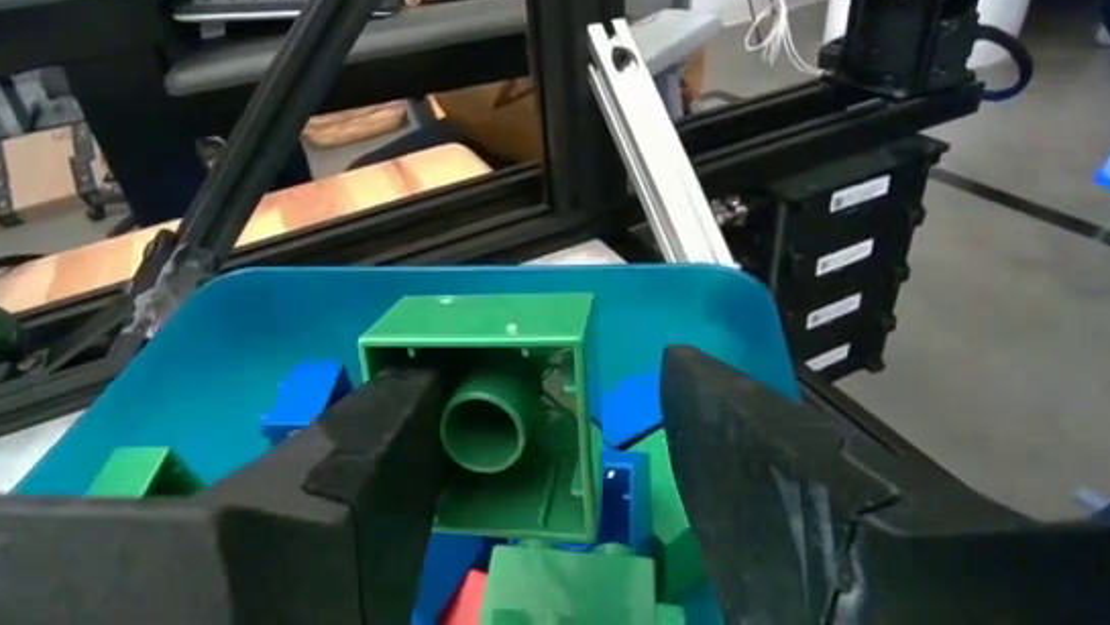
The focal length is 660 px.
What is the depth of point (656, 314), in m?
0.21
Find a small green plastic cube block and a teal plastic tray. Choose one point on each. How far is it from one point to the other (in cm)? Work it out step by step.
Small green plastic cube block: pixel (550, 585), depth ≈ 12.5 cm
Teal plastic tray: pixel (271, 318), depth ≈ 23.2 cm
Difference across the image ≈ 9.6 cm
Depth difference = 23.2 - 12.5 = 10.7 cm
Straight-line distance = √(difference across the image² + depth difference²) = √(9.6² + 10.7²) = 14.4 cm
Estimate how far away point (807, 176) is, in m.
0.37
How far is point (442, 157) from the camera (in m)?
0.47
